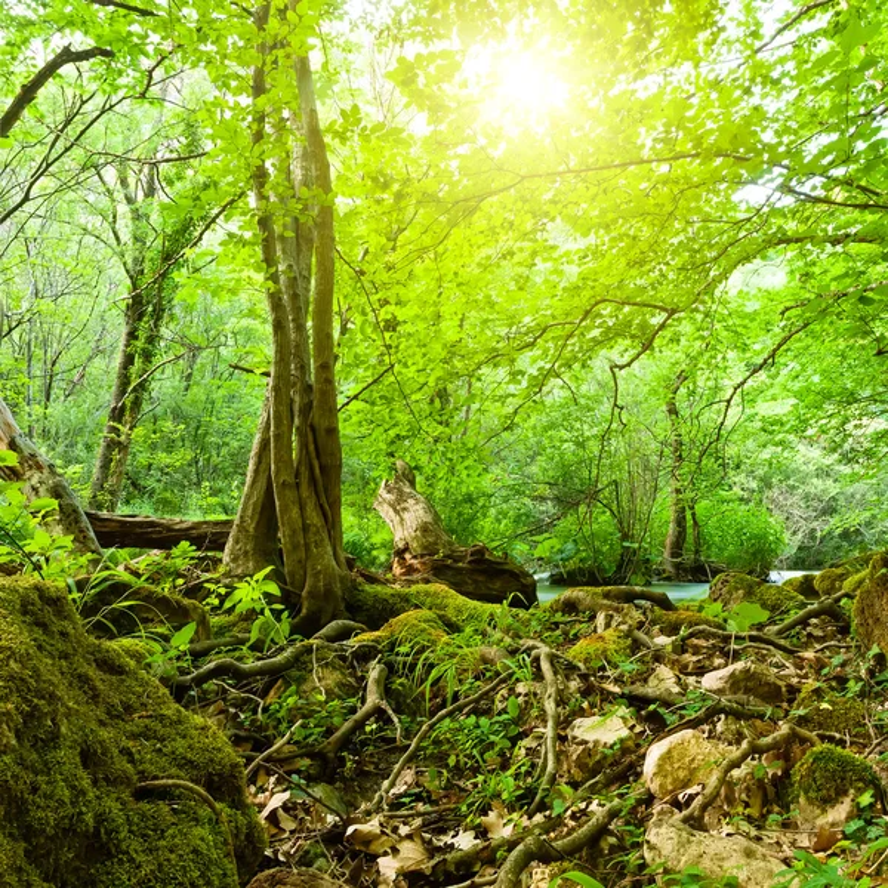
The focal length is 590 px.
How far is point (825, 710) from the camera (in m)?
2.102
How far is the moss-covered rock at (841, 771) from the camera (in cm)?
166.5
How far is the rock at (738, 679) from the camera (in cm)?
235.5
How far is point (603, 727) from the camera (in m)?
2.236
